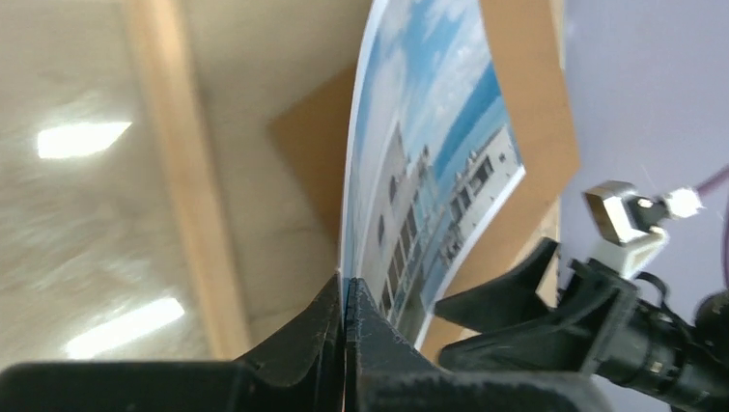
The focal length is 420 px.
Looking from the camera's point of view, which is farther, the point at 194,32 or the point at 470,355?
the point at 470,355

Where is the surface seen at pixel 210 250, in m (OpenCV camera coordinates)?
(-0.096, 0.028, 0.260)

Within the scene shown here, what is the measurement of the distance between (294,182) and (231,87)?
0.075 m

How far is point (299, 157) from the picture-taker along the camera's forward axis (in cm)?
29.2

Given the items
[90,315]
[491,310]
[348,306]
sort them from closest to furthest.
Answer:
[348,306], [90,315], [491,310]

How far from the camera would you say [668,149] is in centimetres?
52.9

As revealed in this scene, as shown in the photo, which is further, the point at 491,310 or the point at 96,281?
the point at 491,310

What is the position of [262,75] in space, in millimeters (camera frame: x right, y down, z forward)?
(-66, -84, 270)

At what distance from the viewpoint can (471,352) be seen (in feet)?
0.869

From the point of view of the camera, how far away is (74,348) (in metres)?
0.218

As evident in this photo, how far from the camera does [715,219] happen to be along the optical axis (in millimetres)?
506

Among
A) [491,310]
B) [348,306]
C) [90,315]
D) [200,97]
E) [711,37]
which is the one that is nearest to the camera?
[348,306]

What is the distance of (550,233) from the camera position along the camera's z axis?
1.874ft

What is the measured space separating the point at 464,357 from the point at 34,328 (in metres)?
0.241

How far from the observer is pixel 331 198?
1.035ft

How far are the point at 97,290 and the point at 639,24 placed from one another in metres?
0.643

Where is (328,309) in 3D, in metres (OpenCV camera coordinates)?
(-0.009, 0.027, 0.107)

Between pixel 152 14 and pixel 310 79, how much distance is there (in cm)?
10.5

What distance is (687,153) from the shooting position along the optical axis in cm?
51.4

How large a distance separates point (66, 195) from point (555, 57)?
20.77 inches

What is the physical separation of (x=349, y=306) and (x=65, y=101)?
0.616 feet

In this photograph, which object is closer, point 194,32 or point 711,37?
point 194,32

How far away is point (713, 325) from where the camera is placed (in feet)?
0.844
